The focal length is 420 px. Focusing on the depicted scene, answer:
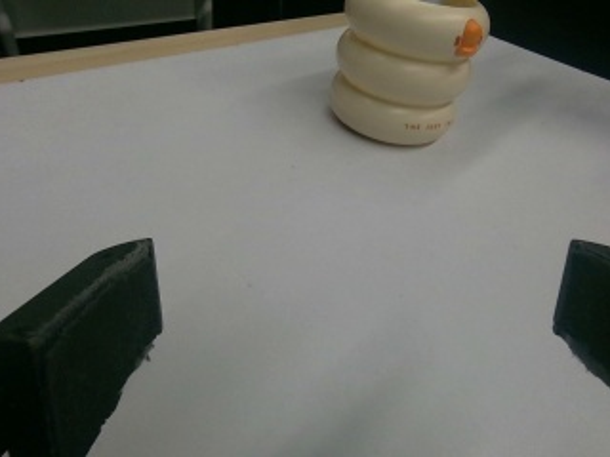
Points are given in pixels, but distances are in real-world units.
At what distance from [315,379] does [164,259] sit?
0.093 meters

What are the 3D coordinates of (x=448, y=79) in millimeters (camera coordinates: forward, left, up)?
(282, -100, 103)

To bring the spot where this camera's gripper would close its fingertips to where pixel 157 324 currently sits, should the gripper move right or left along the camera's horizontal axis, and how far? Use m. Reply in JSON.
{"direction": "left", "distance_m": 0.044}

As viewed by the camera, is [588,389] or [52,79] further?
[52,79]

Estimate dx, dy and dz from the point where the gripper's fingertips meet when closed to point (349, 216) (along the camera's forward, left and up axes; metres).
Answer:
(0.136, -0.013, 0.015)

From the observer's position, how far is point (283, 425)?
0.153m

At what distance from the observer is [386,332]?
0.624 feet

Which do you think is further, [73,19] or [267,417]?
[73,19]

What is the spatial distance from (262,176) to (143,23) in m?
1.734

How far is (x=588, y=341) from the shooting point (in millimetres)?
80

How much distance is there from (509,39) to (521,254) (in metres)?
0.552

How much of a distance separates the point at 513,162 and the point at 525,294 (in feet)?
0.495

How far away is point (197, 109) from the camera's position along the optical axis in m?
0.319

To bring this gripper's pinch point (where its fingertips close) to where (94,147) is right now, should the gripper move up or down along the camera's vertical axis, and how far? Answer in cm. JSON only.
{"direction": "up", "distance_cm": 5.8}

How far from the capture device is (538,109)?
16.85 inches

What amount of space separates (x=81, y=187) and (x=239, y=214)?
0.291 feet

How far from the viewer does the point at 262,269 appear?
208 mm

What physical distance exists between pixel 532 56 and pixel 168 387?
2.106 ft

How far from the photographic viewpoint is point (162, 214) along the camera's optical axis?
0.745 ft

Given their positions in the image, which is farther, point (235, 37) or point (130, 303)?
point (235, 37)

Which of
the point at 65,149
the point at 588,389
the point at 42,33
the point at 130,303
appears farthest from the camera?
the point at 42,33

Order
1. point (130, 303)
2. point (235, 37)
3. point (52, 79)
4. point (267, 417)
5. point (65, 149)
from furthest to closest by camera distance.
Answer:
point (235, 37) → point (52, 79) → point (65, 149) → point (267, 417) → point (130, 303)

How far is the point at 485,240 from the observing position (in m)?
0.251

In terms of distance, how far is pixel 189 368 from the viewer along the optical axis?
0.164 metres

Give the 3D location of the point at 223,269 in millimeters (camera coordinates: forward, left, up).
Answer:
(204, 39, -20)

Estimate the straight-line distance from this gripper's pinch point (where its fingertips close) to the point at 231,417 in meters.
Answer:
0.084

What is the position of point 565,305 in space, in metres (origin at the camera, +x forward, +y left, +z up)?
(0.086, -0.056, -0.016)
